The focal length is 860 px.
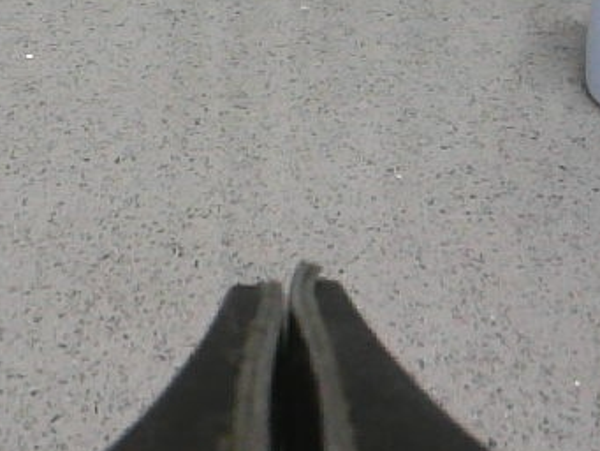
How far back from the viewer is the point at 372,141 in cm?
40.2

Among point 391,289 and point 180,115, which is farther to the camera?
point 180,115

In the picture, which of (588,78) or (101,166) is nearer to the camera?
(101,166)

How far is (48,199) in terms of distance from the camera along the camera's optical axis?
1.200ft

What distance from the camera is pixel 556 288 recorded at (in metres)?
0.343

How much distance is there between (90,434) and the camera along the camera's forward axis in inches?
11.39

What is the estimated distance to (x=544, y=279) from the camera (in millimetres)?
346

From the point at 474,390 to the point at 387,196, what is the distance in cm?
10.0

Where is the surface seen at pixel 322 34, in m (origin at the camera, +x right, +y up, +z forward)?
(0.013, 0.105, 0.466)

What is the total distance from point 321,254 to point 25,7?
0.800 feet

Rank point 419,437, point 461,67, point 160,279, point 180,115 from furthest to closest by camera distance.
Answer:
point 461,67
point 180,115
point 160,279
point 419,437

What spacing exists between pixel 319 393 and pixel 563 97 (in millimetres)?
375

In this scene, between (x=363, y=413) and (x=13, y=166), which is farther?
(x=13, y=166)

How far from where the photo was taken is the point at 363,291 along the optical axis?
1.108ft

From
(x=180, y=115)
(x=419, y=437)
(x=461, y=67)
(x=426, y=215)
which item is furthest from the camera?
(x=461, y=67)

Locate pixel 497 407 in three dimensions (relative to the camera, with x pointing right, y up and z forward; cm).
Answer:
(6.7, -6.1, 30.4)

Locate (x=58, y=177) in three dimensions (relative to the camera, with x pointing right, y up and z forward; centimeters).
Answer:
(-10.5, 2.1, 37.6)

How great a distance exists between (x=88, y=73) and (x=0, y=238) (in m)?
0.117

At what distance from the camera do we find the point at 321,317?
0.107 metres

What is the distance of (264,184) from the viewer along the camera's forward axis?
1.242 feet

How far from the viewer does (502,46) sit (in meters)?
0.464

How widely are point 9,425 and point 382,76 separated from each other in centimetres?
24.8

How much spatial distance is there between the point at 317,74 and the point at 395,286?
14.4 centimetres
